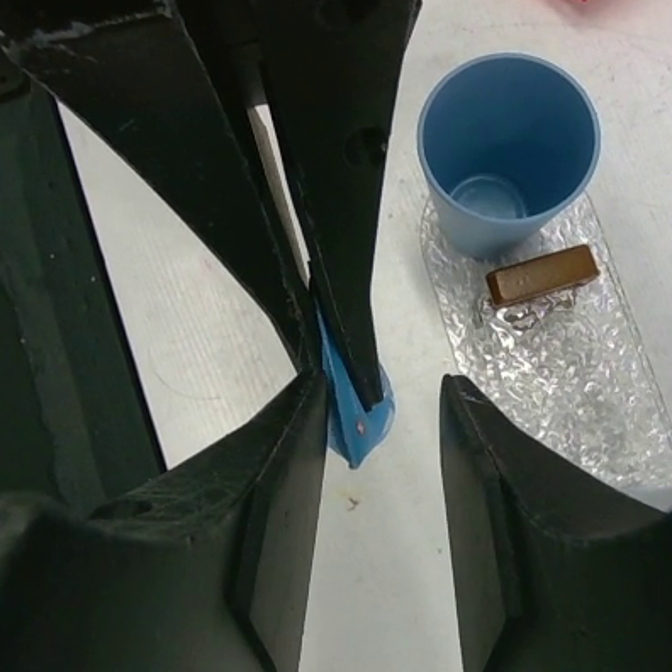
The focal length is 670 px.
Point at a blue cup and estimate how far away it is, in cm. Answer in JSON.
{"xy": [506, 146], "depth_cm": 40.4}
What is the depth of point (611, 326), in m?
0.427
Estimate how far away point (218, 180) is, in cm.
11.2
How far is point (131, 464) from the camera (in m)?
0.433
